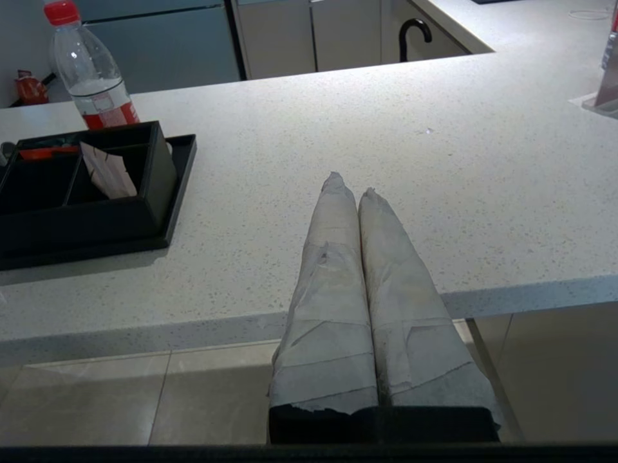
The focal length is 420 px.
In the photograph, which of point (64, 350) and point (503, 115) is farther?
point (503, 115)

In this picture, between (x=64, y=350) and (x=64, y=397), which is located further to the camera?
(x=64, y=397)

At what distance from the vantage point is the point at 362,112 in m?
0.617

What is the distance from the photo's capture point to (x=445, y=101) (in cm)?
61.3

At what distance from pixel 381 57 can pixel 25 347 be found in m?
1.799

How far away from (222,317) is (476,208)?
270mm

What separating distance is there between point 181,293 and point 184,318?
0.032 metres

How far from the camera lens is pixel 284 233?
0.426 m

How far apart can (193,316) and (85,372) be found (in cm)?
122.1

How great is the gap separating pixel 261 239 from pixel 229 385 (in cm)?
95.2

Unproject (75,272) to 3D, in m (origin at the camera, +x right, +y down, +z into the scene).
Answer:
(-0.237, 0.042, 0.420)

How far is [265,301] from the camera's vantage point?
1.172ft

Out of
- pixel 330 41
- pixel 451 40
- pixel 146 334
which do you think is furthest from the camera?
pixel 330 41

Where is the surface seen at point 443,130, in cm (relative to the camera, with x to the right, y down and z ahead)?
(18.0, -13.4, 54.4)

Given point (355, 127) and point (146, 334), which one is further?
point (355, 127)

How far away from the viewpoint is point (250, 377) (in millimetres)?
1249

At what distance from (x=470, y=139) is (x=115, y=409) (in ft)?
4.021

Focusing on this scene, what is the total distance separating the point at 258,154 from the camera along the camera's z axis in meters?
0.552

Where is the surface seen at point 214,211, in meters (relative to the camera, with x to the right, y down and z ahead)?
(-0.108, -0.023, 0.470)

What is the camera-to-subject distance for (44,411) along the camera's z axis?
1230 mm

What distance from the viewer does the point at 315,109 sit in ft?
2.097

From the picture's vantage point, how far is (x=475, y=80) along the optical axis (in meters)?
0.662

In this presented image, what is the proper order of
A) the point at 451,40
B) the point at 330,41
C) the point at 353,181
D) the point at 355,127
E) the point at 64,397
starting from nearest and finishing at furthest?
the point at 353,181, the point at 355,127, the point at 451,40, the point at 64,397, the point at 330,41
